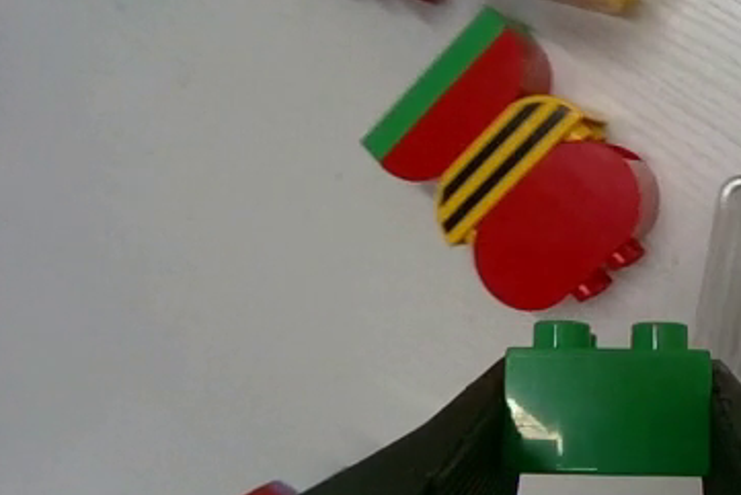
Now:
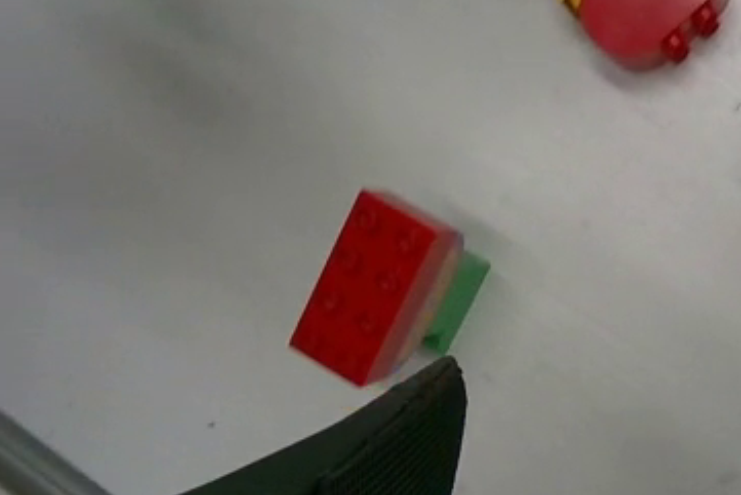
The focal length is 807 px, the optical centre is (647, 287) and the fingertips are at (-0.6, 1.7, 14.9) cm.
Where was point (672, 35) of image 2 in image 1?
[583, 282]
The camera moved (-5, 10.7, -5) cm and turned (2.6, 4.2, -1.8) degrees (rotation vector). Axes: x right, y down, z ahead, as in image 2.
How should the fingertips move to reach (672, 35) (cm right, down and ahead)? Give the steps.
In image 1: (583, 282)
Lens distortion: small
Without the rotation = (583, 282) rotated by (-2.6, -4.2, 1.8) degrees = (523, 316)
Parallax in y = 316 - 35 = 281 px
Pixels from centre = 316 - 287 = 29 px
Depth = (focal length * move down - pixels from centre * move ahead) / parallax = (807 * 10.7 - 29 * (-5)) / 281 = (8634.9 - (-145)) / 281 = 8779.9 / 281 = 31.2 cm
Right of the camera = (x - centre x) * depth / focal length = (672 - 647) * 31.2 / 807 = 1.0 cm
Down from the camera = (y - centre y) * depth / focal length = (35 - 287) * 31.2 / 807 = -9.7 cm
Offset = (right, down, depth) - fingertips = (1.0, -9.7, 31.2) - (-0.6, 1.7, 14.9) = (1.6, -11.4, 16.3) cm
Would the fingertips close on that exact spot? no
